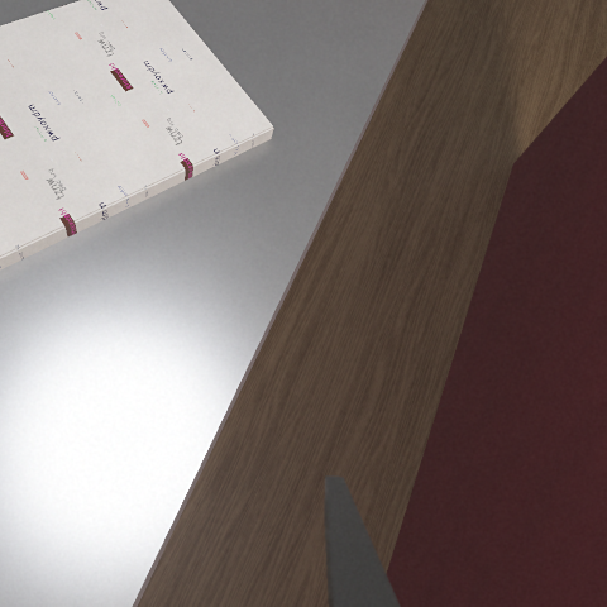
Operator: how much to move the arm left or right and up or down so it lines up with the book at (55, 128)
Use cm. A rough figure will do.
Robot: The move is 10 cm left and 4 cm up.
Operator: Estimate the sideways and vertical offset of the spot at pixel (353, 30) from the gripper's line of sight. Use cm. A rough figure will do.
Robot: Slide 7 cm right and 9 cm up.
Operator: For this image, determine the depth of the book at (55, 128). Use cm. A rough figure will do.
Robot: About 34 cm from the camera.
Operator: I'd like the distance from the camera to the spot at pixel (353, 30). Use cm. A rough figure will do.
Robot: Somewhere near 44 cm.
